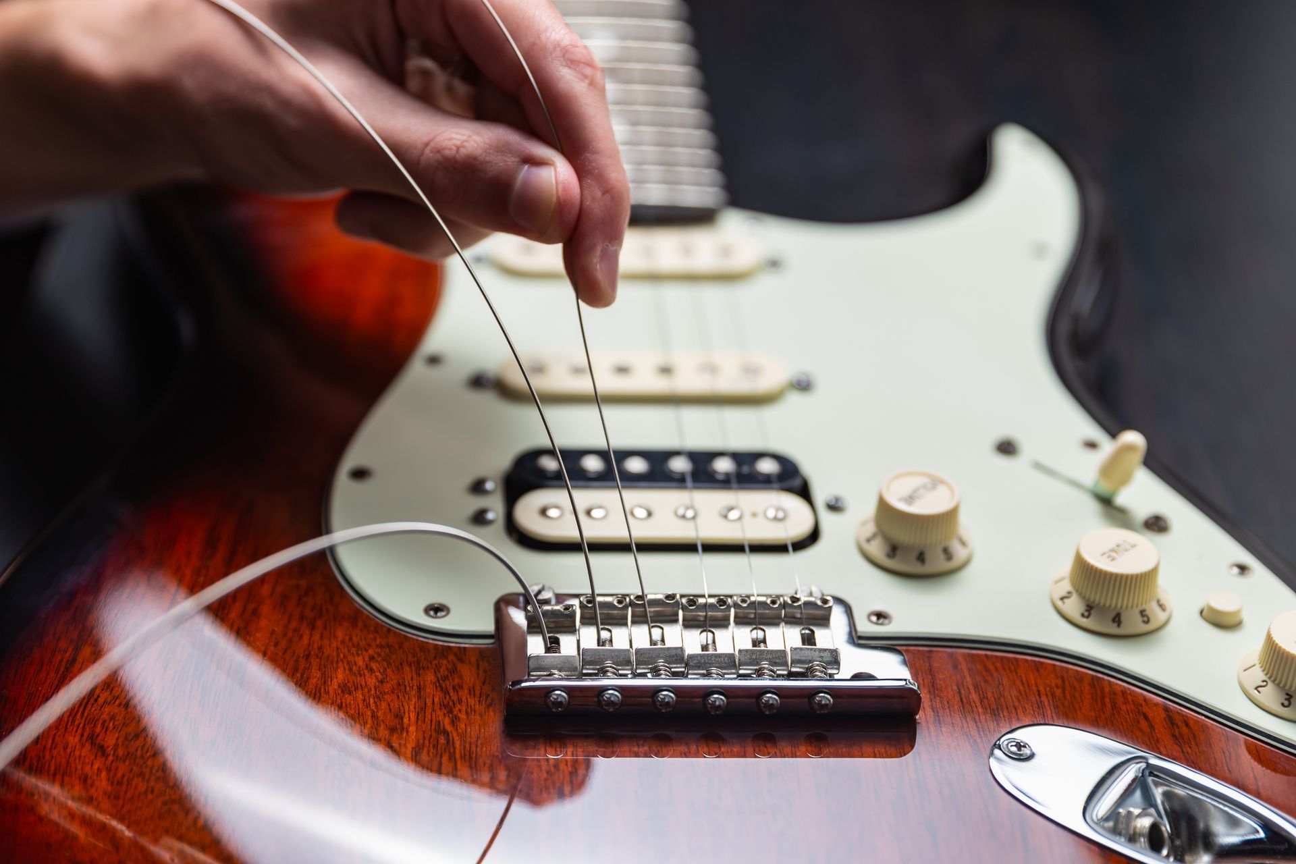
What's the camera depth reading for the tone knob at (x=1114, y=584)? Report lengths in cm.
39.2 centimeters.
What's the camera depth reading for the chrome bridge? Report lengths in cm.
37.4 centimeters.
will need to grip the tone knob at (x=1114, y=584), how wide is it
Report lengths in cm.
2.4 centimeters.
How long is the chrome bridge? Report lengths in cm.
8.4 centimeters.
